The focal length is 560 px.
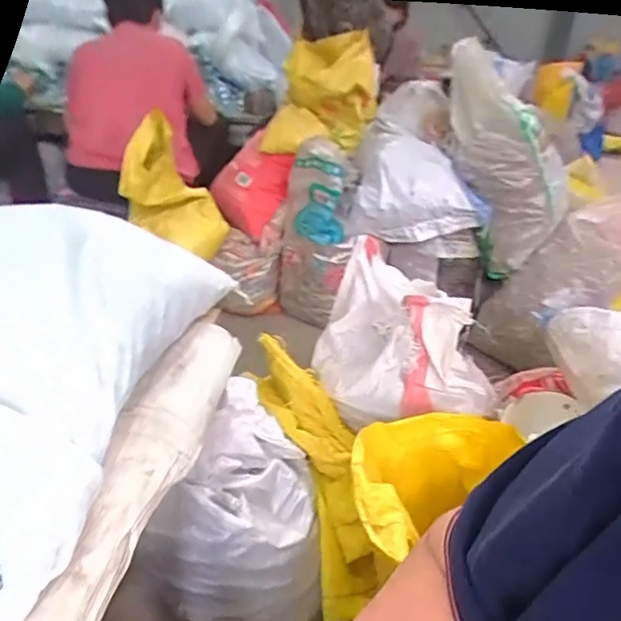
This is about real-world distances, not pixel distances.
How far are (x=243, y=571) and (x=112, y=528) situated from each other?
0.974 ft

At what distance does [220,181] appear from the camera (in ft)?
5.507

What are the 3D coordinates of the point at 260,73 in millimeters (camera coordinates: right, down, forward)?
(-210, -994, 2335)

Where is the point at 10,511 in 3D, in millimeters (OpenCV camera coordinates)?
(-235, 157, 435)

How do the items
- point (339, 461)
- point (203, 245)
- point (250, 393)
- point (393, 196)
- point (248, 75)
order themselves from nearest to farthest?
point (250, 393), point (339, 461), point (393, 196), point (203, 245), point (248, 75)

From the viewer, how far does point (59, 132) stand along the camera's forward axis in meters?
2.225

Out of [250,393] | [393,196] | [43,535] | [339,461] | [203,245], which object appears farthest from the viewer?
[203,245]

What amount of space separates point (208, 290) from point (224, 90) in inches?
62.93

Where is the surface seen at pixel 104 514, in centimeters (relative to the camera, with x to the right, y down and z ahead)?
(-18.5, 18.3, 49.7)

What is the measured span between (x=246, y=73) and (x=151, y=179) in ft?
3.860

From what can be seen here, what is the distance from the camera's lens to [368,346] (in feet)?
3.088

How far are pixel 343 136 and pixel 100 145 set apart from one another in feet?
2.369

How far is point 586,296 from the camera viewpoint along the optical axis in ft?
5.125

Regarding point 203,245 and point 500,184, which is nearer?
point 500,184

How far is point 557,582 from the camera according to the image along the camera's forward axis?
227 millimetres

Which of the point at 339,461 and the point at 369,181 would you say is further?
the point at 369,181

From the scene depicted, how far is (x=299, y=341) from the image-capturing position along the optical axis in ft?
5.738

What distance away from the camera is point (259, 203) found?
5.383 feet

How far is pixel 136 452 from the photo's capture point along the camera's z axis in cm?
56.4

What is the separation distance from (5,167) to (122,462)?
1895 mm

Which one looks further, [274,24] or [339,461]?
[274,24]

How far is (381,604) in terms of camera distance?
34.0 cm

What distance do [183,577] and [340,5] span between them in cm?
194.5
